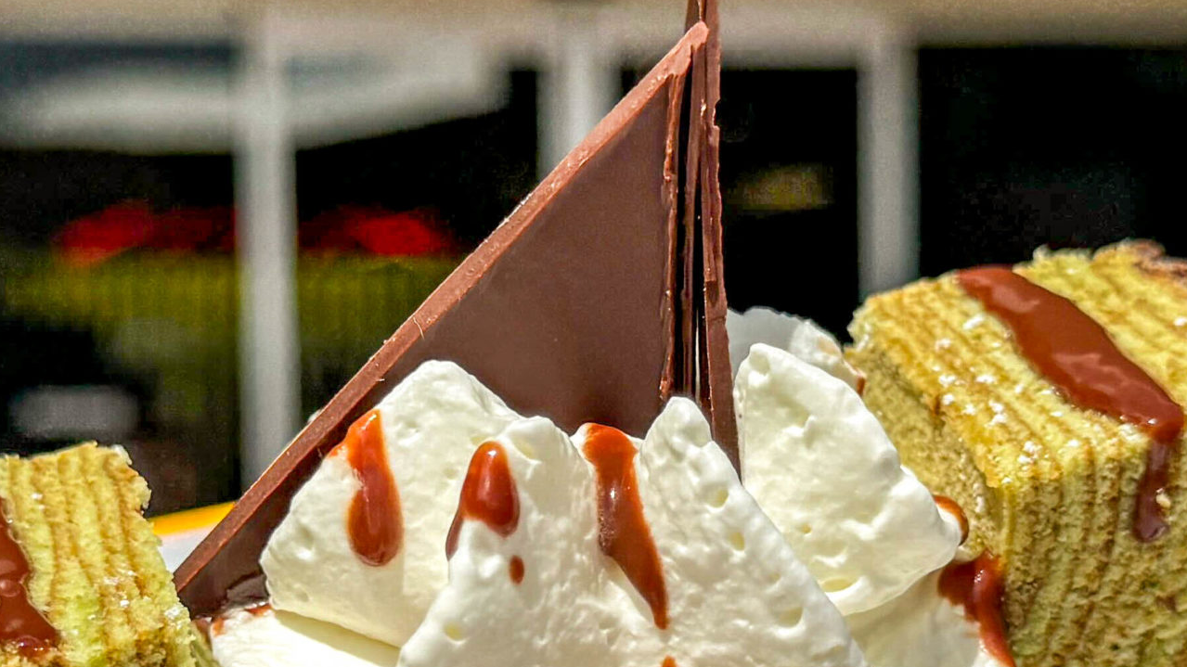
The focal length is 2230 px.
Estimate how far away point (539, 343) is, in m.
0.20
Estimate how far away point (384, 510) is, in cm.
19.4
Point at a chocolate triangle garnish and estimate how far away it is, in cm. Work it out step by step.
Position in the image: (557, 292)
Edges: (195, 610), (718, 145)
Apparent span = √((718 − 195)² + (610 − 145)²) = 700 px
Physical span ≈ 6.3 cm
Distance = focal length × physical span / apparent span = 2230 × 6.3 / 700 = 20.1 cm
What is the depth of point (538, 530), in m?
0.18
